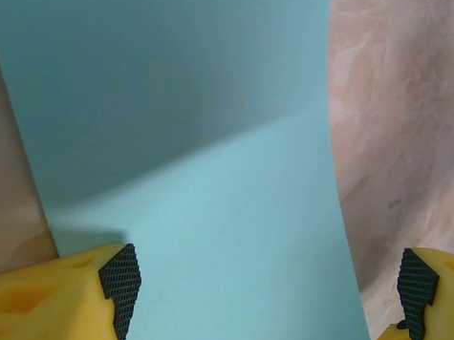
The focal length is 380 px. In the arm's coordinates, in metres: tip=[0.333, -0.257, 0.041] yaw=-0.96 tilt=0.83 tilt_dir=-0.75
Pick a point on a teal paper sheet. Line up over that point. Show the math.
Teal paper sheet: pixel (158, 23)
Where the gripper would land: (202, 224)
Error right in the picture ≈ -0.011 m
Error up in the picture ≈ 0.058 m
Picture right, in the arm's axes = (cos(yaw), sin(yaw)) = (cos(-0.96), sin(-0.96)) = (0.574, -0.819)
Picture up, in the arm's axes = (-sin(yaw), cos(yaw)) = (0.819, 0.574)
Move = error right * picture right + error up * picture up = -0.011 * (0.574, -0.819) + 0.058 * (0.819, 0.574) = (0.041, 0.042) m
New position = tip + move = (0.333, -0.257) + (0.041, 0.042) = (0.374, -0.215) m
Distance to move = sqrt(0.041^2 + 0.042^2) = 0.059 m
Already lined up (within 0.02 m)? 0.059 >= 0.02, so no
